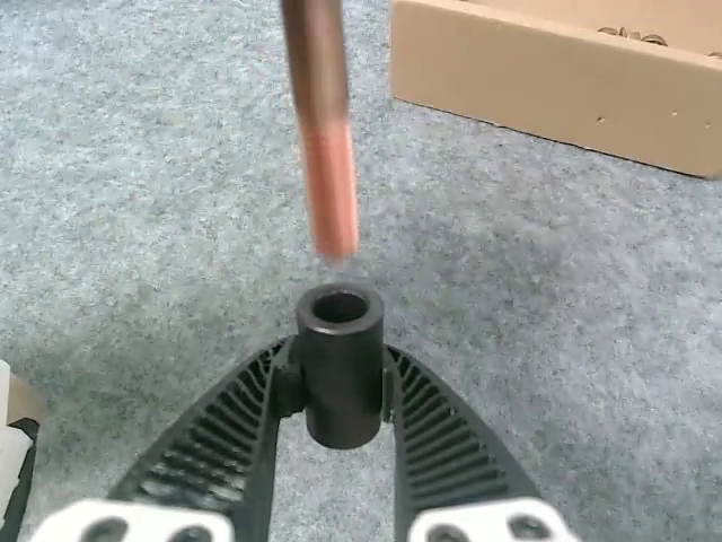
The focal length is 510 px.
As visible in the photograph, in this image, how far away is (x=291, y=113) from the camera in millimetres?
305

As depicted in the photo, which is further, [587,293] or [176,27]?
[176,27]

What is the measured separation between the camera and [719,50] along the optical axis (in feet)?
1.046

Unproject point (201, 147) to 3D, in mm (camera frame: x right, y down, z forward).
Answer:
(-89, -67, 295)

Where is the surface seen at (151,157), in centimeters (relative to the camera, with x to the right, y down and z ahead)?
(-11.6, -6.1, 29.2)

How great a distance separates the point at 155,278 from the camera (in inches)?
10.26

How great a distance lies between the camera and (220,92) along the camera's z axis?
0.315 m

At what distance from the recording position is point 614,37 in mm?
234

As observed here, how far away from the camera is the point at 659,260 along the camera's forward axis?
0.256 meters

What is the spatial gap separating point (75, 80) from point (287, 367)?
29.1cm

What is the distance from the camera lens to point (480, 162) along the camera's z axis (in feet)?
0.940

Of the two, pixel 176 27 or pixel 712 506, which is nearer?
pixel 712 506

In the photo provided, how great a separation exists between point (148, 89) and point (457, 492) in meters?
0.308

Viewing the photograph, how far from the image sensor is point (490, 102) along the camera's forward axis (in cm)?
28.2

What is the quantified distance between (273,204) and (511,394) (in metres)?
0.153

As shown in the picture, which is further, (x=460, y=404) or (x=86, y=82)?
(x=86, y=82)

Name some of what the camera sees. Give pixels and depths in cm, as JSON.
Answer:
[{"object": "black sleeve", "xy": [339, 364], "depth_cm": 11.5}]

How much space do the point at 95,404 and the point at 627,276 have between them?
0.259m
